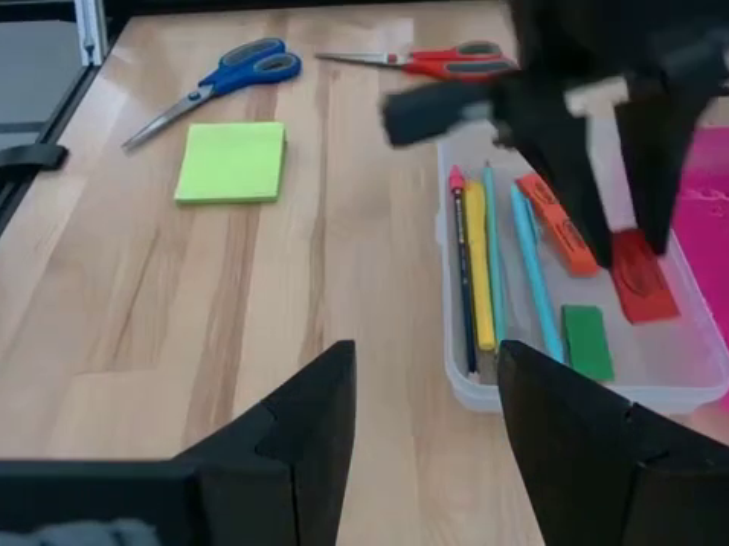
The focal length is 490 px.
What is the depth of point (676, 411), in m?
0.238
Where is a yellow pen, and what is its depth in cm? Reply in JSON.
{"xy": [473, 188], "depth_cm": 34.8}
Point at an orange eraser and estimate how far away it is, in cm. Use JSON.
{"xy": [565, 246], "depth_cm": 31.3}
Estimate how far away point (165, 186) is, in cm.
38.0
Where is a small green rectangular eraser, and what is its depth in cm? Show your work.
Pixel: (587, 354)
Edges: (568, 346), (606, 339)
Size in the image = sqrt((606 - 568)^2 + (346 - 339)^2) = 39 px
True size: about 2.2 cm
Distance from the camera = focal length * true size / size in the image = 490 * 2.2 / 39 = 27.6 cm
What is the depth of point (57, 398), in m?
0.271
